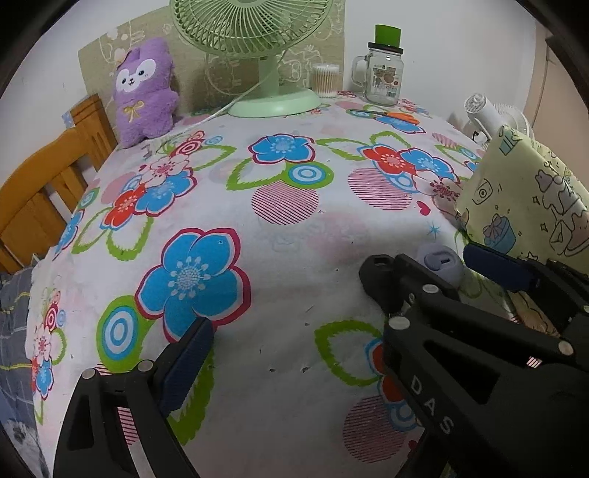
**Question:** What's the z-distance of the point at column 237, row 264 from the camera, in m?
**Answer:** 0.143

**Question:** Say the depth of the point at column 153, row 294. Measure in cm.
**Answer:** 13.0

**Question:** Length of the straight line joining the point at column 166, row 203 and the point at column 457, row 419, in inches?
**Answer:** 9.5

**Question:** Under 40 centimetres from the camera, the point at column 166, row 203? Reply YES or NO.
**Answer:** YES

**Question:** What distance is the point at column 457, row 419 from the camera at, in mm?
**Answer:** 32

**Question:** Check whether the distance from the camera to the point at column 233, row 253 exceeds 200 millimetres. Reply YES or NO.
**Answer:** NO

